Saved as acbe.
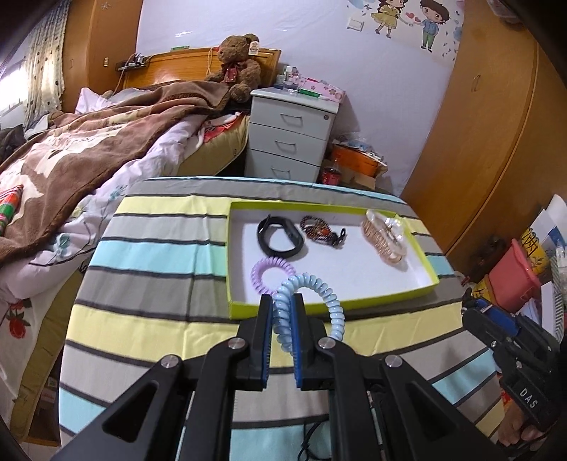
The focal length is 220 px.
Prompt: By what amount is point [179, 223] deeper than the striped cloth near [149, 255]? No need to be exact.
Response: 46 mm.

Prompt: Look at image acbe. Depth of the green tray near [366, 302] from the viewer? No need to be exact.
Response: 216 mm.

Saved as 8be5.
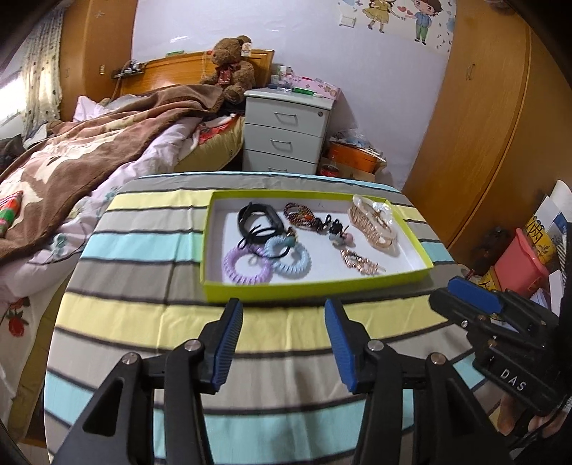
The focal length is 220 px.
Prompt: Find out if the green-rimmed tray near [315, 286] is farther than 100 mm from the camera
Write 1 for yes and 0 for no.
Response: 1

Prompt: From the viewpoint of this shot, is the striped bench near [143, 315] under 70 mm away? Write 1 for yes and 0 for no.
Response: 0

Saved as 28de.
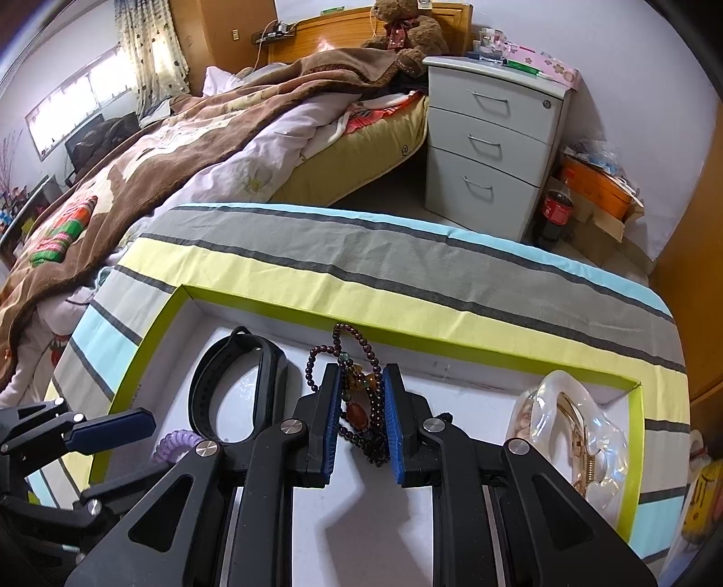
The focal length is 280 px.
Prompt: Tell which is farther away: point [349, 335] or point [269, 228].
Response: Point [269, 228].

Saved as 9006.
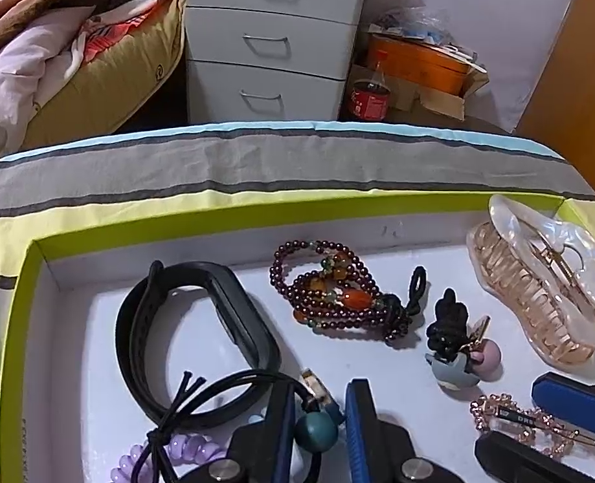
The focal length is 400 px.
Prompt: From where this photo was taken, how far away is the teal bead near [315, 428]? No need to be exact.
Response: 110 mm.

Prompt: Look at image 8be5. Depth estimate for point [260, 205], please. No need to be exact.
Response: 291 mm.

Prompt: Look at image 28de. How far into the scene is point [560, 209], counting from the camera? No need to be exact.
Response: 672 mm.

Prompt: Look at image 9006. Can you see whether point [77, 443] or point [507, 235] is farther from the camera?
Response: Point [507, 235].

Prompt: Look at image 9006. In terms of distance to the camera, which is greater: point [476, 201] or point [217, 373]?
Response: Point [476, 201].

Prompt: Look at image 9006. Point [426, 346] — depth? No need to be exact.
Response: 157 mm.

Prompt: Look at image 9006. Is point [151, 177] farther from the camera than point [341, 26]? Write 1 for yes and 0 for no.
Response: 0

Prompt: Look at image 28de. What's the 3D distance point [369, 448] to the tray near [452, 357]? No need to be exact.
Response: 55 mm.

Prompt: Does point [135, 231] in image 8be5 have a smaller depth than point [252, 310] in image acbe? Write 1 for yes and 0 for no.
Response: 0

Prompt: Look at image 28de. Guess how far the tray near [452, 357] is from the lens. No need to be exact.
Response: 120 mm.

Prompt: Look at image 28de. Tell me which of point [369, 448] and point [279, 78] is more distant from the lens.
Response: Point [279, 78].

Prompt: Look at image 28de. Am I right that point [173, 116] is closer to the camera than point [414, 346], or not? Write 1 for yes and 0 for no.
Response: 0

